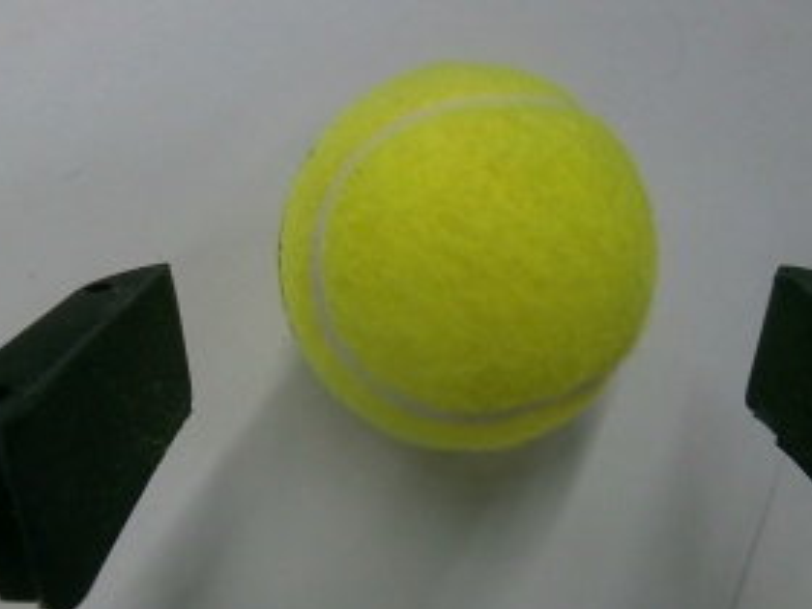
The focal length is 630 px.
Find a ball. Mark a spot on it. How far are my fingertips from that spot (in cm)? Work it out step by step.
Where the fingertips would meet: at (456, 320), depth ≈ 10.8 cm
Ball: at (471, 256), depth ≈ 8.3 cm
Ahead = object depth − fingertip depth = 8.3 − 10.8 = -2.5 cm
Right of the fingertips ≈ 0.1 cm
Down from the fingertips ≈ -0.7 cm
Total distance = √(ahead² + right² + down²) = √((-2.5)² + 0.1² + (-0.7)²) = 2.6 cm
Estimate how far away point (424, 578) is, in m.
0.121
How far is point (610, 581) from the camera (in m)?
0.127
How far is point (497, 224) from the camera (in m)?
0.083
